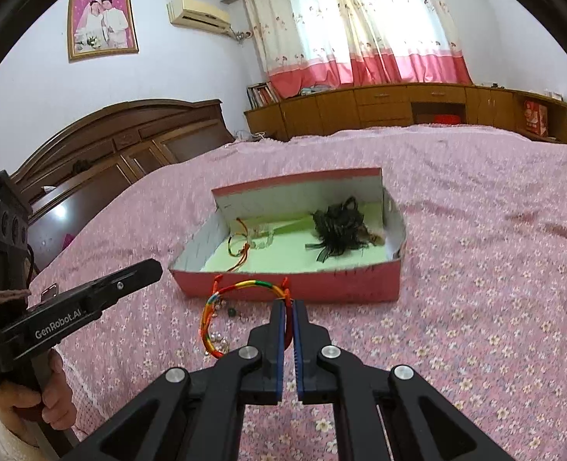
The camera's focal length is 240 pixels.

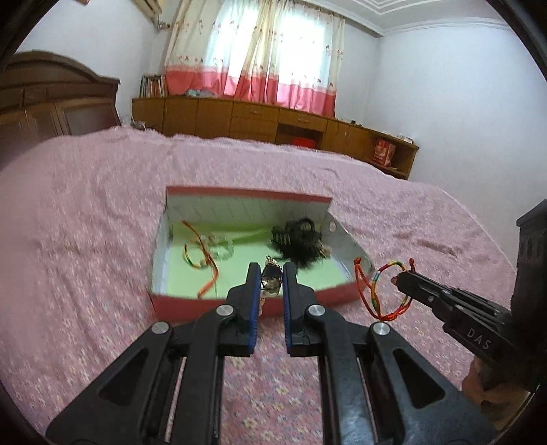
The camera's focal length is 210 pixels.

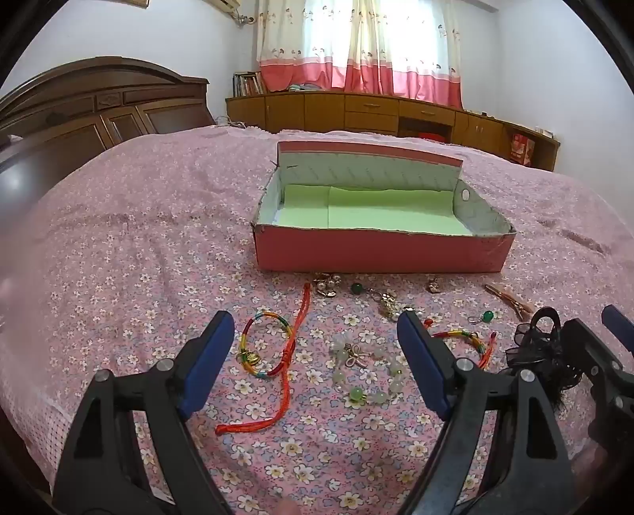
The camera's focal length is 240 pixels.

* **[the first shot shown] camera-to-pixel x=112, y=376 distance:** 194mm
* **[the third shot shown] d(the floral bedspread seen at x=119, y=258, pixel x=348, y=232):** 271mm
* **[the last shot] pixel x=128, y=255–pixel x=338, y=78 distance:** 2569mm
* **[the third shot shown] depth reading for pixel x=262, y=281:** 215mm
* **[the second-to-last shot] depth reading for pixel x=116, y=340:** 144mm
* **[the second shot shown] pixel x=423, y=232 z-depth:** 470mm
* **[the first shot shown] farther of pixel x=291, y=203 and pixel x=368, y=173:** pixel x=291, y=203
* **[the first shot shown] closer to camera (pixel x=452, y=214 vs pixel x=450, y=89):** pixel x=452, y=214
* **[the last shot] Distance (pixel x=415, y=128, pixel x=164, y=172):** 2309mm
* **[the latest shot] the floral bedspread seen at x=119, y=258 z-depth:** 231mm
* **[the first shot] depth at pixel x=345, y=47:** 1858mm
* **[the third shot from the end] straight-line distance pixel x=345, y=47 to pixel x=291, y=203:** 2463mm
